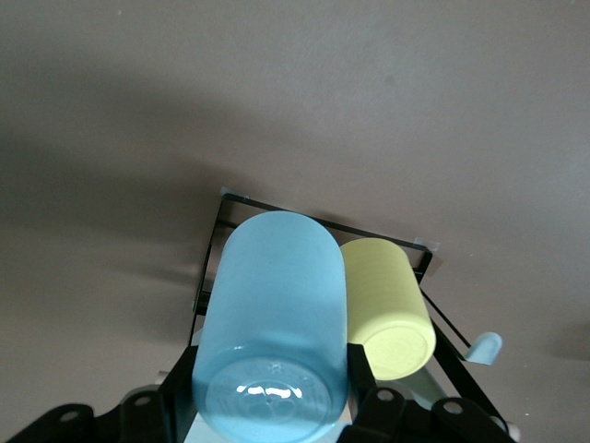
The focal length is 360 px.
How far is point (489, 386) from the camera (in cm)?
49.9
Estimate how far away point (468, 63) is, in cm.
32.4
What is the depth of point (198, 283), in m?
0.367
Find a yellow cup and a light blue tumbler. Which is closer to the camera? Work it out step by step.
Yellow cup: at (387, 309), depth ~ 21.5 cm
Light blue tumbler: at (273, 315), depth ~ 12.3 cm
Comparison: 12.3 < 21.5
Closer: light blue tumbler
